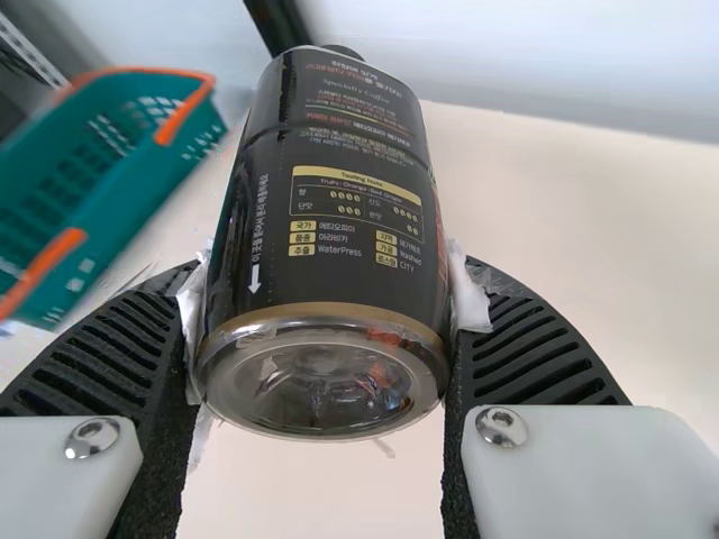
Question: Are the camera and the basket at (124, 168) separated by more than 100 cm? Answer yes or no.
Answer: No

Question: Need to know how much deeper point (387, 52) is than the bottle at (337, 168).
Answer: 39.8 cm

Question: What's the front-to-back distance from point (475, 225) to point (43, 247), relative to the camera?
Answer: 26.1 cm

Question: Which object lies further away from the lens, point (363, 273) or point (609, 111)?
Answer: Point (609, 111)

